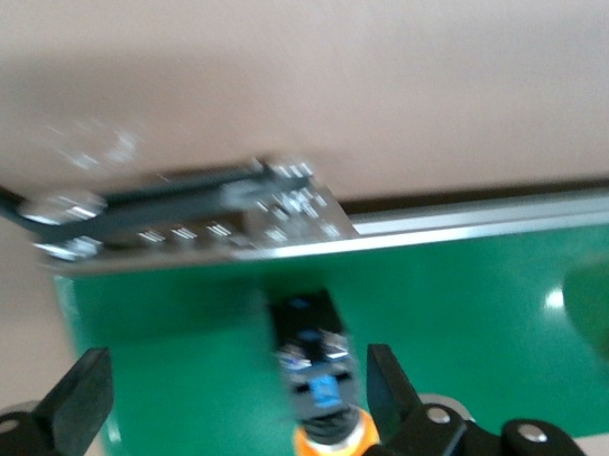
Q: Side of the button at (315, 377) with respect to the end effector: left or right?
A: right
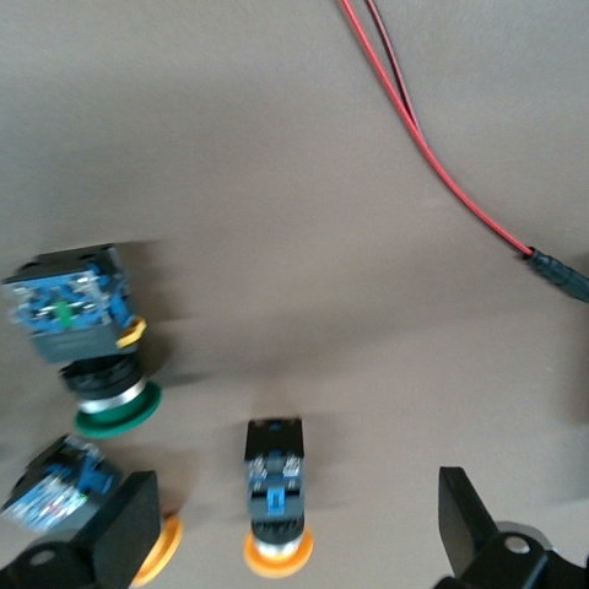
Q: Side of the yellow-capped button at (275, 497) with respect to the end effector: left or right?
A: left
